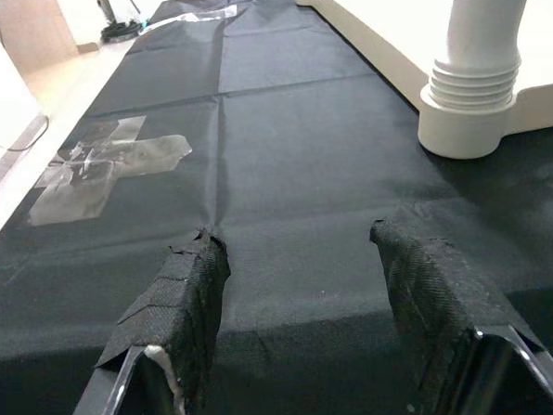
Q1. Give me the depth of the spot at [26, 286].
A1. About 21.0 centimetres

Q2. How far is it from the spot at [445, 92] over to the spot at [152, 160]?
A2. About 21.6 centimetres

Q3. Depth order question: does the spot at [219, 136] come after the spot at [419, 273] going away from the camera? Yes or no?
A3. Yes

